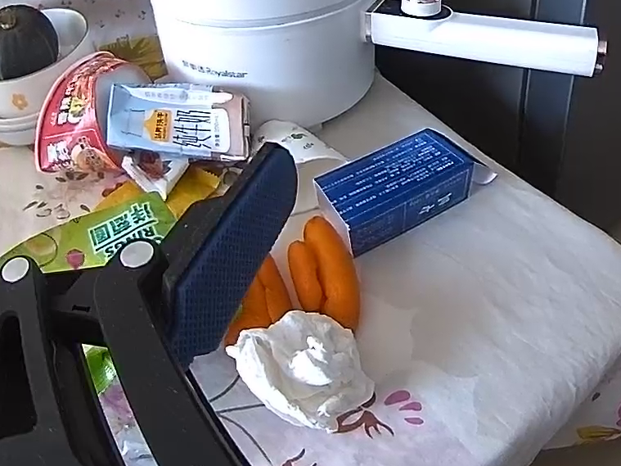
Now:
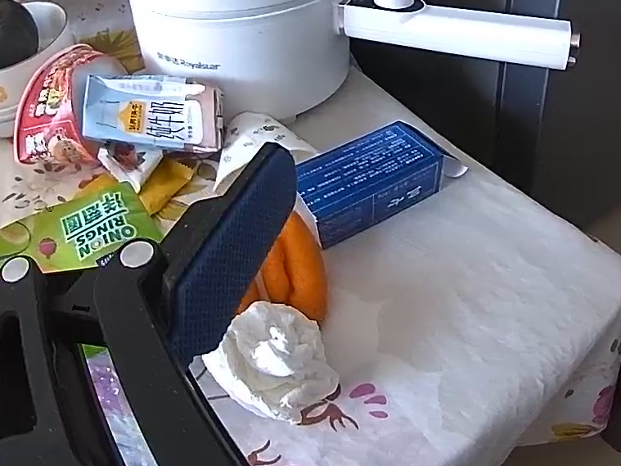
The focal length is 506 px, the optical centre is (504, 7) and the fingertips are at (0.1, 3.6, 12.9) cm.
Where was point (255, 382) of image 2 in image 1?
[291, 391]
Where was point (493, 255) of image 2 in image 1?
[523, 261]
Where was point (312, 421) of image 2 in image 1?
[348, 429]
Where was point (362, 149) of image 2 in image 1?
[393, 157]
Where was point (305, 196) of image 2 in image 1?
[337, 204]
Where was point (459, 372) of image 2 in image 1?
[493, 377]
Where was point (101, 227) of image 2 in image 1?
[130, 238]
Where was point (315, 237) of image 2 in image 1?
[346, 244]
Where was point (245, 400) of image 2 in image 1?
[281, 410]
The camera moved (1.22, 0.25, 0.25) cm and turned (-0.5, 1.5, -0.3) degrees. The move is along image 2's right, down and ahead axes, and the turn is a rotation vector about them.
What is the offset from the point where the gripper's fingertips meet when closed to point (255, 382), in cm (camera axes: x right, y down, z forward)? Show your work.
Match in image 1: (291, 391)
Lens distortion: too large to triangulate
Depth: about 17.0 cm
Right of the camera: about -11.9 cm
Down from the camera: about 17.9 cm
Offset = (right, down, depth) - fingertips = (-11.9, 17.9, 17.0) - (0.1, 3.6, 12.9) = (-12.0, 14.3, 4.1) cm
Between the fingers? no
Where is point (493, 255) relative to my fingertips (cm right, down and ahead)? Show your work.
Match in image 1: (523, 261)
Lens distortion: too large to triangulate
Depth: about 31.5 cm
Right of the camera: about -0.7 cm
Down from the camera: about 16.8 cm
Offset = (right, down, depth) - fingertips = (-0.7, 16.8, 31.5) - (0.1, 3.6, 12.9) = (-0.8, 13.2, 18.6) cm
Between the fingers? no
